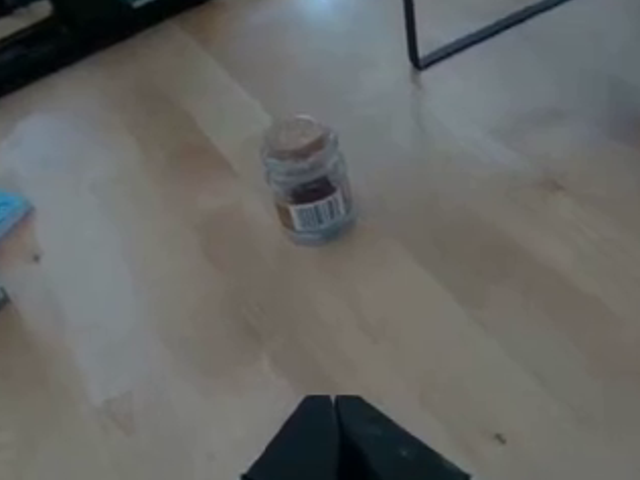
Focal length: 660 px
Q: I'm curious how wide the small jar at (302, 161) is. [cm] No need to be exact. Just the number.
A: 4
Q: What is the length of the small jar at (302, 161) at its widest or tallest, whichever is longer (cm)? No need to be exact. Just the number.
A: 7
